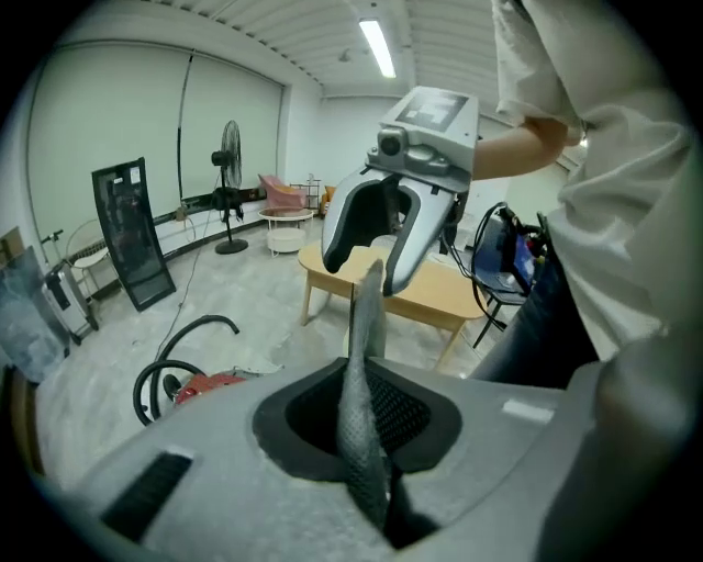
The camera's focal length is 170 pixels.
Guess how far point (x=446, y=267) is from the lens. Measure in m. No need to be exact. Just the number. 1.0
Is point (x=271, y=166) nearer the camera than point (x=446, y=217), or is it the reverse? point (x=446, y=217)
What's the additional depth of point (x=305, y=165) compared with point (x=254, y=229)? Measure in m. No need to be exact. Just the number. 0.6
Can you tell me which is farther away, point (x=470, y=311) or point (x=296, y=235)? point (x=296, y=235)
